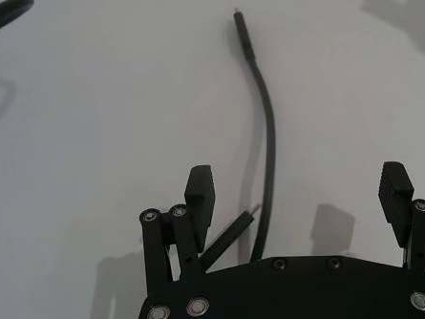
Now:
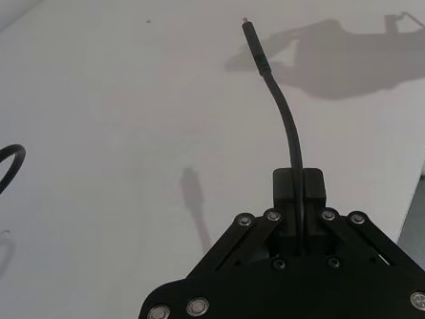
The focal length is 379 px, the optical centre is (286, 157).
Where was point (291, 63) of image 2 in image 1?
[403, 1]
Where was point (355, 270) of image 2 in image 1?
on the gripper
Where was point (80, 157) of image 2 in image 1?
[110, 32]
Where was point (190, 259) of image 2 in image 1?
hidden
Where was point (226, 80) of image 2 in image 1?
out of view
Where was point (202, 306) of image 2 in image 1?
on the gripper
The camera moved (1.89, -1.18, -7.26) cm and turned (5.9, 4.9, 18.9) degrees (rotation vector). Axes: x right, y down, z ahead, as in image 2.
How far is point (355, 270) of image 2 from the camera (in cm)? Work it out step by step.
In image 1: it moves with the camera, so can't triangulate
Depth ≈ 10.9 cm
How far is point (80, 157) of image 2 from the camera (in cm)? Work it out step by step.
In image 1: (110, 32)
Lens distortion: small
Without the rotation = (110, 32) rotated by (-5.9, -4.9, -18.9) degrees = (47, 138)
Shift in x = 47 − 80 = -33 px
Pixels from centre = 47 − 286 = -239 px
Depth = (focal length × move right − pixels from centre × move ahead) / shift = (379 × 1.89 − (-239) × (-7.26)) / (-33) = (716.31 − 1735.14) / (-33) = -1018.83 / (-33) = 30.9 cm
